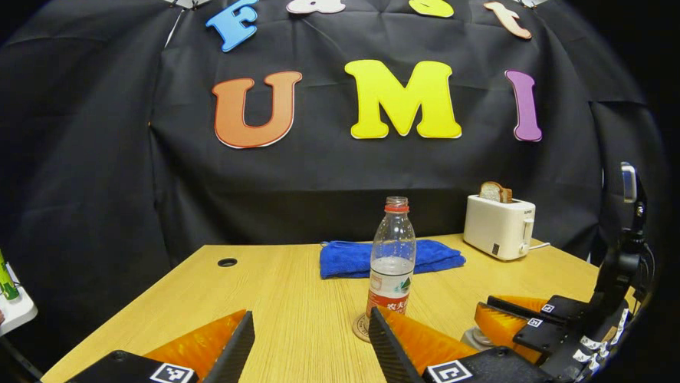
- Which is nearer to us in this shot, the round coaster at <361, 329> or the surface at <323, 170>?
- the round coaster at <361, 329>
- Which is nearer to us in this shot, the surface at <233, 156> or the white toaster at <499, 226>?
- the white toaster at <499, 226>
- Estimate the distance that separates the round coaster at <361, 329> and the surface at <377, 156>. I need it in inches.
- approx. 20.4 in
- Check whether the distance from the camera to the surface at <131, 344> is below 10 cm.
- no
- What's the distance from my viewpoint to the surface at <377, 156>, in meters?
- approx. 0.688 m
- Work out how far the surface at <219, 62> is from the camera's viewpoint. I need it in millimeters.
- approx. 702 mm
